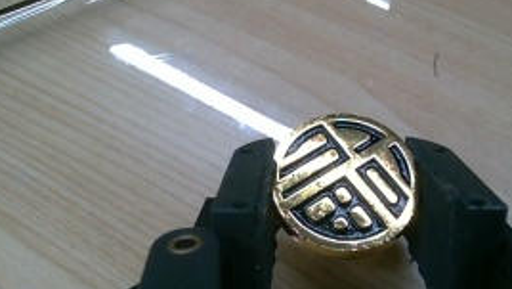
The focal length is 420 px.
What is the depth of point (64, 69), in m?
0.15
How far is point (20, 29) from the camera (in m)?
0.16
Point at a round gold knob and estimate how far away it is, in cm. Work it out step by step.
Location: (344, 184)
Endpoints: (344, 115), (344, 253)
Size in the image = 253 - 115 = 138 px
Real size: about 3.0 cm
Depth = focal length * real size / size in the image = 420 * 3.0 / 138 = 9.1 cm
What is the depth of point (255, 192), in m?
0.08
